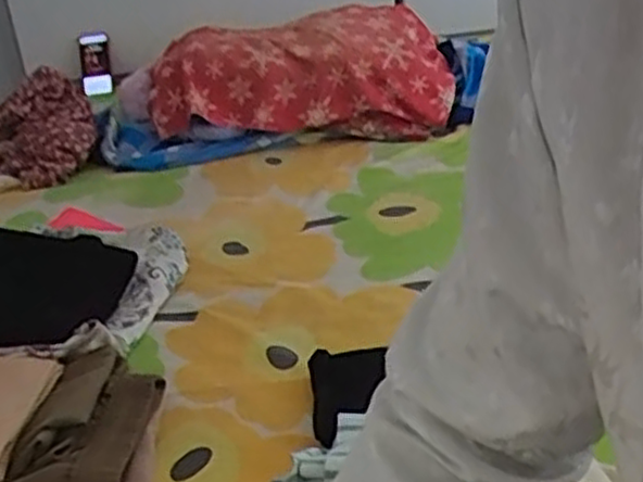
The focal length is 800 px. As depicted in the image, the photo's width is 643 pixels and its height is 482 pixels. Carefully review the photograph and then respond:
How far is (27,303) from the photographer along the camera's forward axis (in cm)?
105.2

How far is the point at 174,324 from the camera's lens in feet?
3.473

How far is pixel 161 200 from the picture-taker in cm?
141.3

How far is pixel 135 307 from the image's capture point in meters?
1.069

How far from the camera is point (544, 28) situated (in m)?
0.261

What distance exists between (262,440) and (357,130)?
86.5cm

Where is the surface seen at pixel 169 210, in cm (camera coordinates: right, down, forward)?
(-25.7, -5.3, 136.0)

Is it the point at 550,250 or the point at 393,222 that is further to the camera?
the point at 393,222

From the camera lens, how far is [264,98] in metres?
1.544

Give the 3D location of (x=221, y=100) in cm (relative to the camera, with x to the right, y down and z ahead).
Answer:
(-19.4, -27.1, 154.6)

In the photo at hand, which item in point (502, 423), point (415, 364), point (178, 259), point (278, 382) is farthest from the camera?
point (178, 259)

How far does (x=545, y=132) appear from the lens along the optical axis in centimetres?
27.0

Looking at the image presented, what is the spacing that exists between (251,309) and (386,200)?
0.352 metres

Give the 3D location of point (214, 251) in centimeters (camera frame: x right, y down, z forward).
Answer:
(-16.5, 1.6, 123.3)

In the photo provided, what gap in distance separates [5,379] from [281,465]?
328mm

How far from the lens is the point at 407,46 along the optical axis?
5.217ft

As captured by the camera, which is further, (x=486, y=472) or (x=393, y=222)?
(x=393, y=222)

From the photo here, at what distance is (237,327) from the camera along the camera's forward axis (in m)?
1.033

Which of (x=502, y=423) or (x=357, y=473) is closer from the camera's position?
(x=502, y=423)

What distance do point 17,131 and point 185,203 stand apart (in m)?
0.422

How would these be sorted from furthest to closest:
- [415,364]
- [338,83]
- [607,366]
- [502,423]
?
[338,83] → [415,364] → [502,423] → [607,366]

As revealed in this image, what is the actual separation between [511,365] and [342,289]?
785mm

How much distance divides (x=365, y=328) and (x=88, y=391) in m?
0.351
